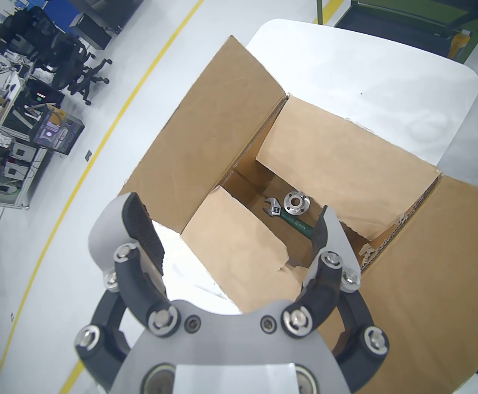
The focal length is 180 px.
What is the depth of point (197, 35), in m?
1.680
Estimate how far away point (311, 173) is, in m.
0.276
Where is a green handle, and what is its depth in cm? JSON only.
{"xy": [287, 217], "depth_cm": 39.9}
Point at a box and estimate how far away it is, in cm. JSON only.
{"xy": [336, 172], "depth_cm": 25.3}
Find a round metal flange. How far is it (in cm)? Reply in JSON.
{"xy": [295, 202], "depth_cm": 40.3}
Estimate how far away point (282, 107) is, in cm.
29.9
